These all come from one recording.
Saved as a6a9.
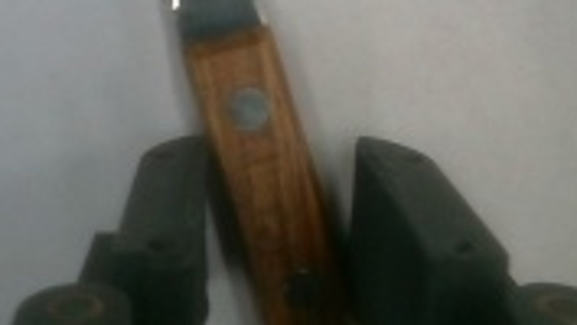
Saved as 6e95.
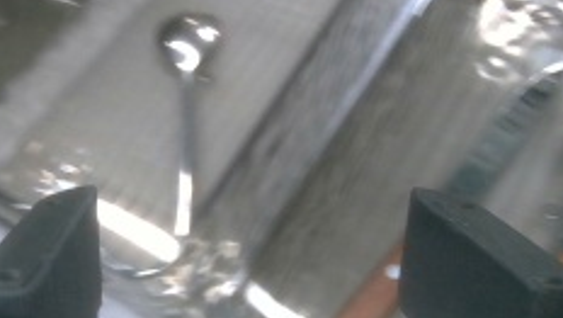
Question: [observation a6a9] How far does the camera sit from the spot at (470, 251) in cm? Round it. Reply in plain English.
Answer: Judging by eye, the spot at (470, 251) is 7 cm from the camera.

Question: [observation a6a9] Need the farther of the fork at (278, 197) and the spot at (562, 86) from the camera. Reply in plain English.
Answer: In terms of distance to the camera, between the fork at (278, 197) and the spot at (562, 86) the larger belongs to the spot at (562, 86).

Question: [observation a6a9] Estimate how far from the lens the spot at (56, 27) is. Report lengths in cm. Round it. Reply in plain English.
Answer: Measured from the camera, the spot at (56, 27) is 11 cm away.

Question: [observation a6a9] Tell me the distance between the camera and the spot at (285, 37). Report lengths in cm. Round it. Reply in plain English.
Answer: The spot at (285, 37) is at a depth of 11 cm.

